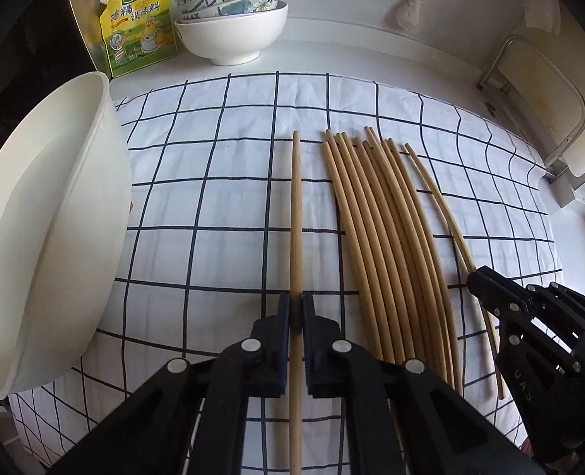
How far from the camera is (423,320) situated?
127 mm

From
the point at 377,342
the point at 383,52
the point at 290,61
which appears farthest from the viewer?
the point at 383,52

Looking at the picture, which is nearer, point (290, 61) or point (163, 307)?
point (163, 307)

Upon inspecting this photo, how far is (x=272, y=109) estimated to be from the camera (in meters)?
0.186

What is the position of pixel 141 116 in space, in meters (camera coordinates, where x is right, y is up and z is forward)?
(-0.157, 0.125, 0.184)

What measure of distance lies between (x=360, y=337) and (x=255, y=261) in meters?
0.079

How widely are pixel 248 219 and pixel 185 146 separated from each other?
0.302 feet

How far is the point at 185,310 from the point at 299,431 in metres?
0.099

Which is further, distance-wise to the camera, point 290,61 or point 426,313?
point 290,61

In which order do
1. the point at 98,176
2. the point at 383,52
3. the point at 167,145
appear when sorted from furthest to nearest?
the point at 383,52 > the point at 167,145 > the point at 98,176

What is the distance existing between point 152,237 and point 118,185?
0.146 feet

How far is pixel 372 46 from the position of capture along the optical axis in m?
0.272

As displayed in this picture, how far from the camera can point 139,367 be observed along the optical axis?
0.111 metres

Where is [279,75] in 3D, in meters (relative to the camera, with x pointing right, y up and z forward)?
(-0.013, 0.154, 0.187)

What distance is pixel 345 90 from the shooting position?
18.6 cm

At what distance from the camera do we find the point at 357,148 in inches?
7.11

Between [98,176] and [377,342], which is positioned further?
[377,342]

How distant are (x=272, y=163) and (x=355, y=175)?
0.204ft

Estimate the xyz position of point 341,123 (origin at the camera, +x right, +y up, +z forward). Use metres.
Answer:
(0.043, 0.101, 0.189)

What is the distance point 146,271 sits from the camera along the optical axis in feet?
0.444

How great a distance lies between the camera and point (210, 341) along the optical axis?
12.2cm

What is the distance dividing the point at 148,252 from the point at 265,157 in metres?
0.109

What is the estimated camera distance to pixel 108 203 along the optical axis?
0.344 feet
